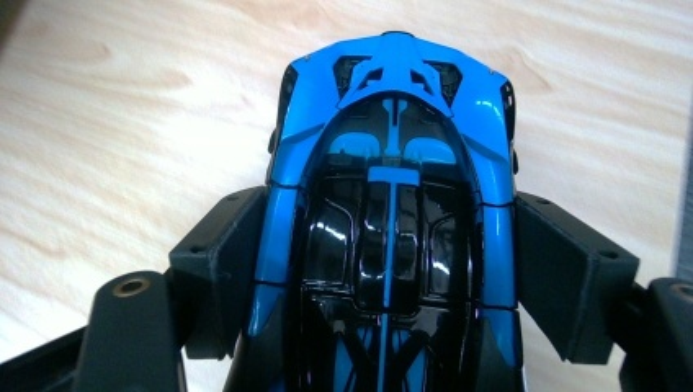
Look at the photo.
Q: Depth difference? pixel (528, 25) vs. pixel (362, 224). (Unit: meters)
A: 0.104
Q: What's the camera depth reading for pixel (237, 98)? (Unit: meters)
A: 0.171
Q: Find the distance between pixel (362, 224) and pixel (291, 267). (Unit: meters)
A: 0.017
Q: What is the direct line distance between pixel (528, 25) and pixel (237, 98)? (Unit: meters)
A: 0.151
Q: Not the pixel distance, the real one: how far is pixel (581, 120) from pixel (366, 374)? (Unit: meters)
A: 0.153
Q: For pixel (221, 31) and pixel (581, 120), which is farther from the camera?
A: pixel (221, 31)
